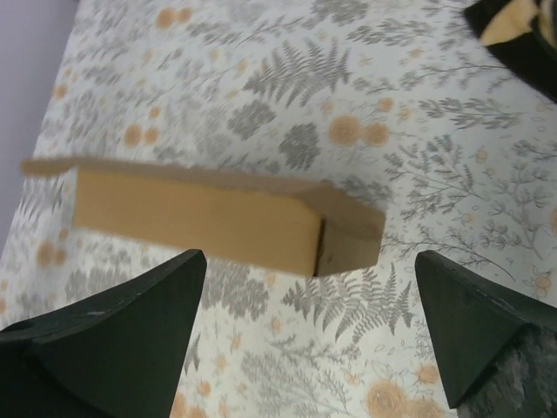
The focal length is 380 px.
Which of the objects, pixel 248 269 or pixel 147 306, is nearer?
pixel 147 306

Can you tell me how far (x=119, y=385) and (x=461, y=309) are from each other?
0.293 ft

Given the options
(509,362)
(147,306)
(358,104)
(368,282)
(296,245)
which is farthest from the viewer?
(358,104)

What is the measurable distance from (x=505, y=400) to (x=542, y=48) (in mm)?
415

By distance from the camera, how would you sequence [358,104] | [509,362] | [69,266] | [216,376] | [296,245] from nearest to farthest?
[509,362] → [296,245] → [358,104] → [216,376] → [69,266]

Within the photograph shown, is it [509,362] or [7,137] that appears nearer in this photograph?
[509,362]

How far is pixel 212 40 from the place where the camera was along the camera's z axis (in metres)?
0.587

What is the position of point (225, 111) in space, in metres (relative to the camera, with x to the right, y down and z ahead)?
(-0.075, -0.140, 0.553)

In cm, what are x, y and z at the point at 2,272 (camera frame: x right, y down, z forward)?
(-50.9, 11.7, 73.6)

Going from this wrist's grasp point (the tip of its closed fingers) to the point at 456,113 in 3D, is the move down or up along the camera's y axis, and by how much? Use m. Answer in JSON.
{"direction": "up", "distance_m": 0.127}

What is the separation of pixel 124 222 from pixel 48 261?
430 millimetres

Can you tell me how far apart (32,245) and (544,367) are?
0.807 m

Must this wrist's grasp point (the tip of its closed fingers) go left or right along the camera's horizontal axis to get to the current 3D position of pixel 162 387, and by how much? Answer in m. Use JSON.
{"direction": "left", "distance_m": 0.046}

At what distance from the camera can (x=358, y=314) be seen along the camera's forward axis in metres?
0.421

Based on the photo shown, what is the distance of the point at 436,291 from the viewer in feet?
0.403

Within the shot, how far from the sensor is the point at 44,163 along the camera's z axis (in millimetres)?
331

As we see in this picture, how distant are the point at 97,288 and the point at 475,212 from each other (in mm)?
558

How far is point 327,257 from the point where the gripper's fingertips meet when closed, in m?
0.126

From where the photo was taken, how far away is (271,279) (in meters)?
0.479

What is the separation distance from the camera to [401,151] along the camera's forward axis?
0.426 meters

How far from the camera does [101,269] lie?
61.8cm

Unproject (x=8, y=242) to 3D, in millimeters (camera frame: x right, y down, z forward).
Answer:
(-501, 63, 741)

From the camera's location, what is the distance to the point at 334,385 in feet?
1.380

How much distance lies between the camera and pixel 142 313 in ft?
0.327

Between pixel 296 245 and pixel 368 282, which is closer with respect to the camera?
pixel 296 245

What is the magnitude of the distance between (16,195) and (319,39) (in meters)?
0.668

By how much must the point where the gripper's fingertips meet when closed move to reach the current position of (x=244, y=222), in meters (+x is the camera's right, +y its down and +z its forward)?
(-0.037, -0.010, 0.138)
